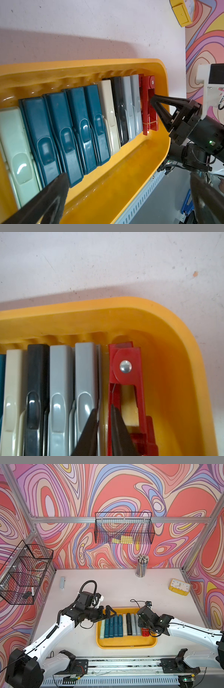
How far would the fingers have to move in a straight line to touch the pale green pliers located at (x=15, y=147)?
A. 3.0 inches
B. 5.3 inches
B
